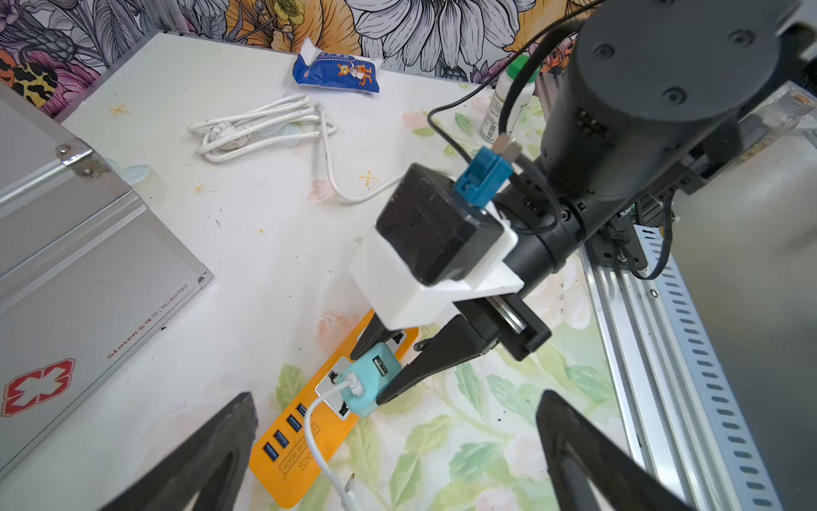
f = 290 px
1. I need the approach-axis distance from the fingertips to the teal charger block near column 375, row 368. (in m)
0.067 metres
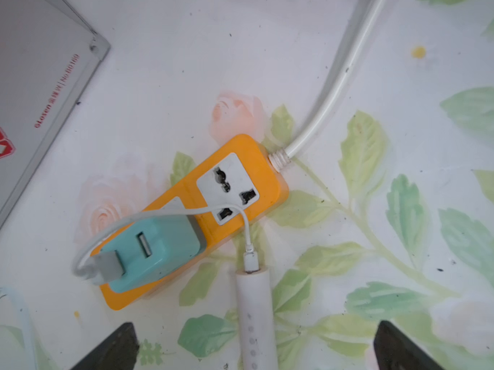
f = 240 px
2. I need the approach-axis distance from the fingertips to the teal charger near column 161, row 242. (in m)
0.040 metres
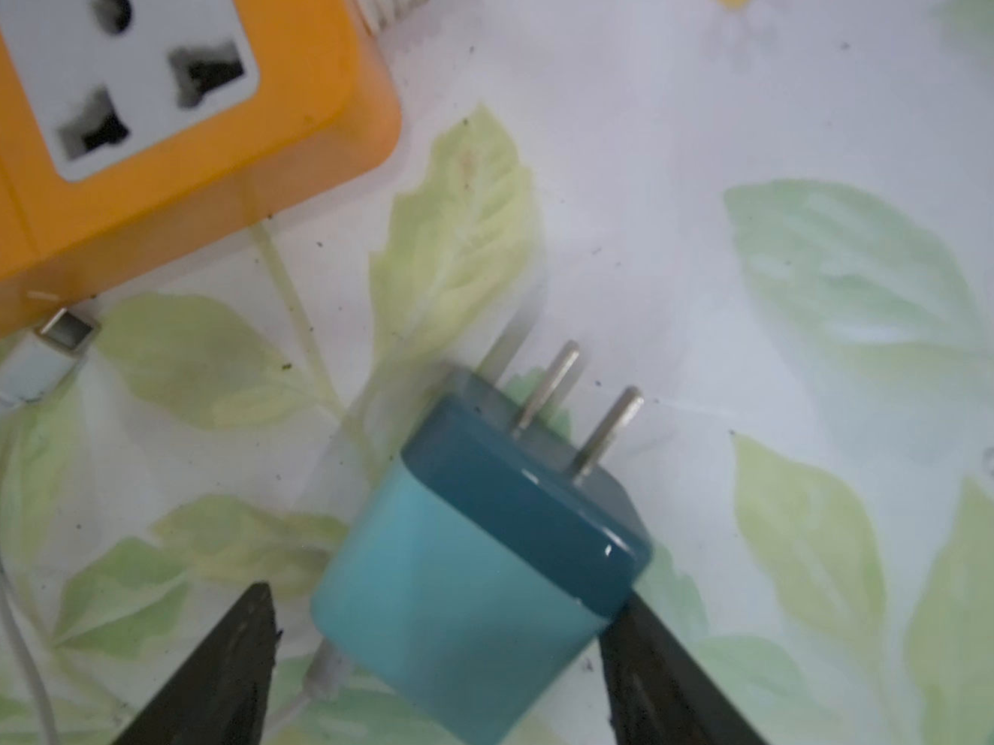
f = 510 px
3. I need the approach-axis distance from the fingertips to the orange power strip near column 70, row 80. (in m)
0.018 metres
